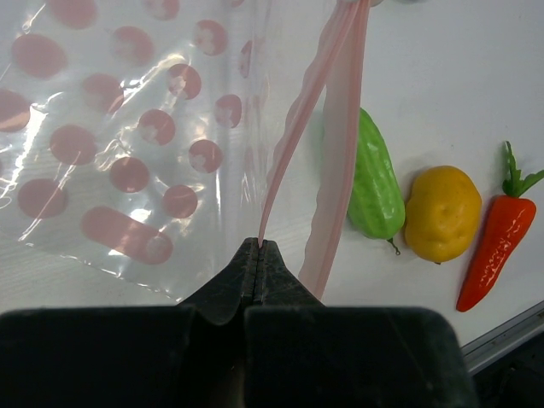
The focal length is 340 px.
Q1. Please report the distance between the lens and the zip-top bag at [126, 127]. Tell me briefly.
A1. 23.3 centimetres or so.

Q2. In this photo, does the light green pod at [374, 183] lie less than 40 centimetres from the point the shot was taken from? Reply YES or NO.
A2. YES

Q3. The zipper at [293, 136] — depth? Tell me briefly.
A3. The camera is 28.5 centimetres from the zipper at [293, 136].

Q4. How far away does the surface at [516, 134] sit from the point where this was shot? Tell me briefly.
A4. 39.8 centimetres or so.

Q5. Is it the surface at [69, 275] or the surface at [256, 140] that's farther from the camera? Tell me briefly.
A5. The surface at [256, 140], I'd say.

